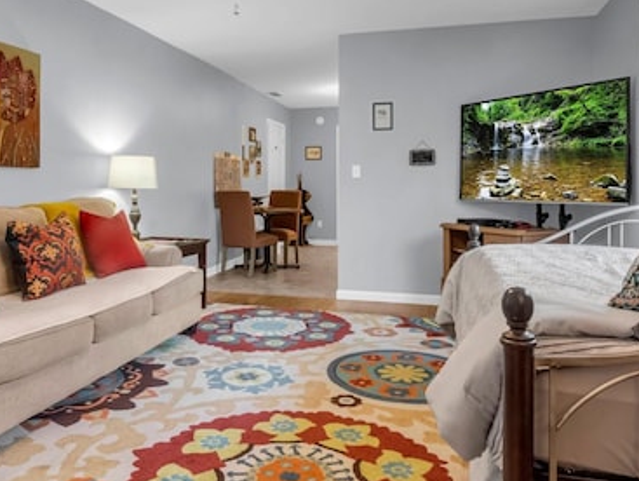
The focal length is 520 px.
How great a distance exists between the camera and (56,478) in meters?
1.91

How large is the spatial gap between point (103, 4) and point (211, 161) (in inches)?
97.5

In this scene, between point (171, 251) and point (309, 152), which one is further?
point (309, 152)

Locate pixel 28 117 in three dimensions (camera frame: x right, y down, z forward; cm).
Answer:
(-194, -82, 328)

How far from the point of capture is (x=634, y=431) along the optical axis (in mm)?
1020

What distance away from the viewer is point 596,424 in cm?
103

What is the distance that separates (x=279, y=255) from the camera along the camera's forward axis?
7951 mm

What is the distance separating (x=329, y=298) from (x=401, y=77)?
2.17 m

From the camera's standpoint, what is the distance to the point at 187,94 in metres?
5.39

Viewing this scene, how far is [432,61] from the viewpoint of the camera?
15.4ft

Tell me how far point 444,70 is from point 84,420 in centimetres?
398

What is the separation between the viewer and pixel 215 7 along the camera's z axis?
3943mm

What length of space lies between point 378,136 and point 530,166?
1367mm

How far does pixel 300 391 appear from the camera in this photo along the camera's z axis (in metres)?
2.74

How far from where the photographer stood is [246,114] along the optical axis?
7177 mm

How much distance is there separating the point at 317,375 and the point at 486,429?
6.15 ft

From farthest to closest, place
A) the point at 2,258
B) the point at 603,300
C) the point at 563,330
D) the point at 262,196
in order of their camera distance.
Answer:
the point at 262,196 → the point at 2,258 → the point at 603,300 → the point at 563,330

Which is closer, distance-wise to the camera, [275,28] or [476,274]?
[476,274]

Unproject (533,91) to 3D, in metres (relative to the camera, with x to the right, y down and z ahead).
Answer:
(1.86, -1.32, 4.58)

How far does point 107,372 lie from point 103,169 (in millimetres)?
2072

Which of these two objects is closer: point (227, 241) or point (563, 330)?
point (563, 330)

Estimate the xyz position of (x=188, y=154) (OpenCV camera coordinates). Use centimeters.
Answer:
(-143, -94, 550)

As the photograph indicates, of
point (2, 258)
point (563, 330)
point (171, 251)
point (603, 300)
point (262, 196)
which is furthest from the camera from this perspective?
point (262, 196)
